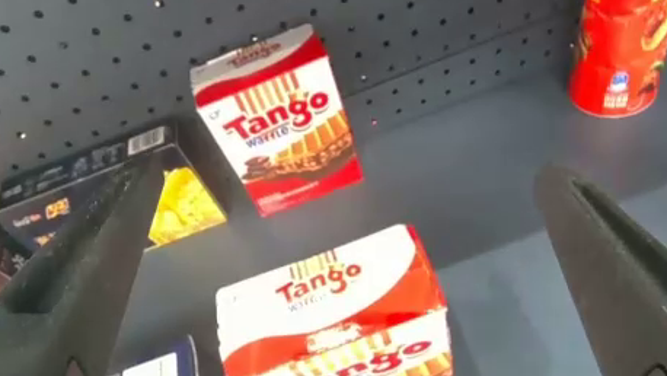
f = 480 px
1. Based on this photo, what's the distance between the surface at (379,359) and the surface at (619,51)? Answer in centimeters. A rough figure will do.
About 30 centimeters, straight-line.
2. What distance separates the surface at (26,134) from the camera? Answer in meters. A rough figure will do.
It's 0.36 meters away.
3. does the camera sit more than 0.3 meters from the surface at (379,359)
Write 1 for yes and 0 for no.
0
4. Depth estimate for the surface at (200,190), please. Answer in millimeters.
Somewhere near 402 millimeters.
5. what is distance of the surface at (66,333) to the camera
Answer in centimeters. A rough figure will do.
7 centimeters, roughly.
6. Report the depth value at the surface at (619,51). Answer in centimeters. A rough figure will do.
36 centimeters, roughly.
